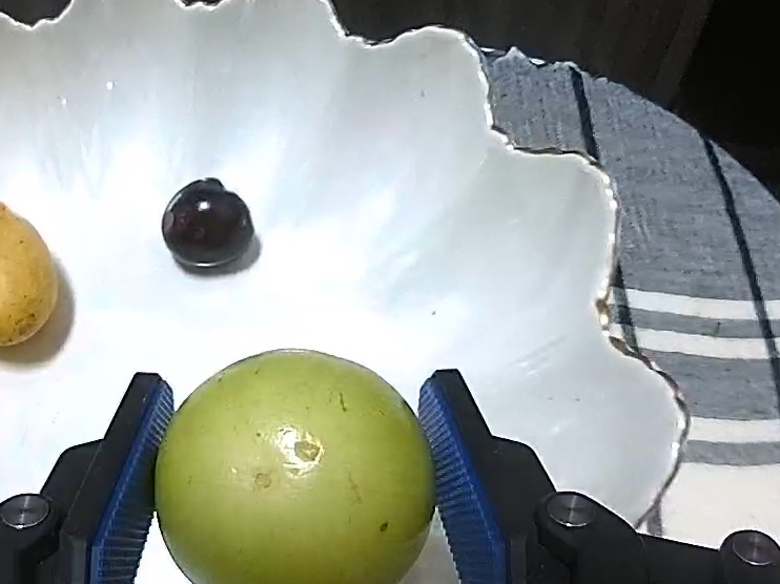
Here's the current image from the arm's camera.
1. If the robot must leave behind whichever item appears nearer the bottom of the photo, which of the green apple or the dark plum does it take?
the dark plum
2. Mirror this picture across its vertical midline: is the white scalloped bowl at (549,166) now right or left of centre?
left
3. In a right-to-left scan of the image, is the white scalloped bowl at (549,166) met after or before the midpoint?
before
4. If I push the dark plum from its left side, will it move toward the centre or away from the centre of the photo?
toward the centre
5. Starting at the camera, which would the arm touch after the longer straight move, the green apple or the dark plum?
the dark plum
